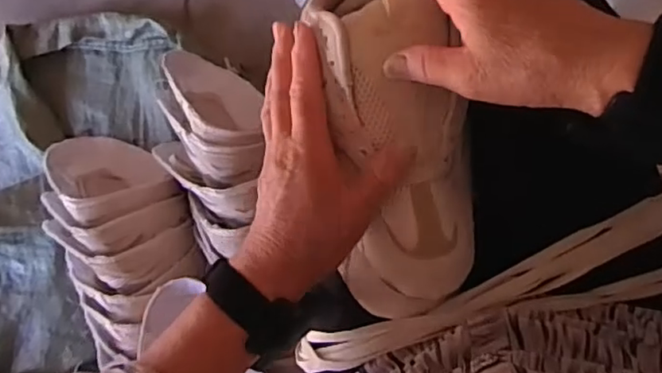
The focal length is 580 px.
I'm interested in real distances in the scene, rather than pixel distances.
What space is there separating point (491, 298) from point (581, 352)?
0.067 metres

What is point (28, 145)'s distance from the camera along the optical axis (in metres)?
0.950

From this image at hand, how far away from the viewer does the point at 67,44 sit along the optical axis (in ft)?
3.081

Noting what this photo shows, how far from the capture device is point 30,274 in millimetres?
937

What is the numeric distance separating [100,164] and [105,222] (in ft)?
0.526

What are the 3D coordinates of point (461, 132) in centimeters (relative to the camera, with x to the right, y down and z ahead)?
(9.0, -3.7, 39.2)

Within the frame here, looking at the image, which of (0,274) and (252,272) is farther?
(0,274)

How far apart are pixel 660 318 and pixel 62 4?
3.293 ft

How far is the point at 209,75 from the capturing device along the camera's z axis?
0.862 m

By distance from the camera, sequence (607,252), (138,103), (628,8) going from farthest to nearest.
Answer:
(138,103)
(628,8)
(607,252)

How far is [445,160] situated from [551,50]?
120mm

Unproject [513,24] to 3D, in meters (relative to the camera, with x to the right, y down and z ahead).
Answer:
(0.092, -0.082, 0.288)

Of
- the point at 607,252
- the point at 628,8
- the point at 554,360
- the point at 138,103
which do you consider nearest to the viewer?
the point at 554,360

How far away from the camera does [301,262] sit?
34.9 centimetres

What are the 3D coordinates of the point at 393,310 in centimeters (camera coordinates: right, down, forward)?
(4.5, 8.9, 41.2)

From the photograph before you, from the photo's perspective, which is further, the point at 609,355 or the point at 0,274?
the point at 0,274

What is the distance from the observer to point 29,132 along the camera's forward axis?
0.925 m

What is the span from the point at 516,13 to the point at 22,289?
0.895 m

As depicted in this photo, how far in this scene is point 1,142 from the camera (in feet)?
3.170

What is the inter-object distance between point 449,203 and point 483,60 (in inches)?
4.50

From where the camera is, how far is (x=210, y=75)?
862 millimetres

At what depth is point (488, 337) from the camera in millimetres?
379

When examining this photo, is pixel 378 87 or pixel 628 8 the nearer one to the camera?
pixel 378 87
